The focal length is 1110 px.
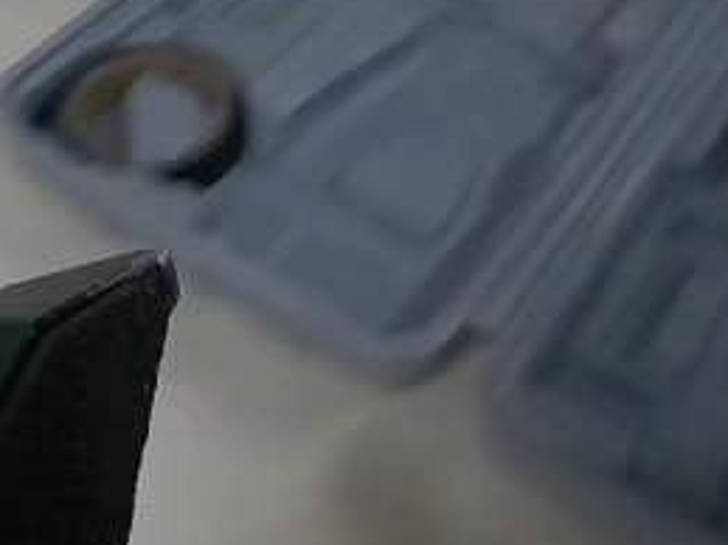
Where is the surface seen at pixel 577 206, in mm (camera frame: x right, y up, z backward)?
(48, 15, -245)

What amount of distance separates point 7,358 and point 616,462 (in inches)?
6.26

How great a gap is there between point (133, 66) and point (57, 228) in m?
0.045

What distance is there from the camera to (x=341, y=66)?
27.8 cm

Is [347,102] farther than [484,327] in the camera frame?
Yes

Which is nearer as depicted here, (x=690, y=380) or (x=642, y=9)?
(x=690, y=380)

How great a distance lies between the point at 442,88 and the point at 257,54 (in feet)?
0.156

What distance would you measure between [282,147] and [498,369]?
0.266ft

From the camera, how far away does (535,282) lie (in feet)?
0.762

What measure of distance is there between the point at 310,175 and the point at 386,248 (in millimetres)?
27

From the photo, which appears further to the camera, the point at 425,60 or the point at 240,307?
the point at 425,60

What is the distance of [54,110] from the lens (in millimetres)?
257

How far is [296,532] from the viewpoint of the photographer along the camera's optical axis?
0.216 metres

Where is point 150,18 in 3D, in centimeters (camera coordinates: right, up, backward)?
(-5.3, 6.4, -27.7)

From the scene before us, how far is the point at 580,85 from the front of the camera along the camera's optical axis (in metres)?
0.282

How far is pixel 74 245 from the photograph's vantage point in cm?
24.8

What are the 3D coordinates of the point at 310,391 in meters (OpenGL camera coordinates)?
(-0.011, -0.024, -0.233)

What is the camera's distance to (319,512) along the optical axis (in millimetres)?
219

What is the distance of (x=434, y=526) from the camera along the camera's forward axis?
0.219 metres

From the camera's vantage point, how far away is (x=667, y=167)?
25.6 cm
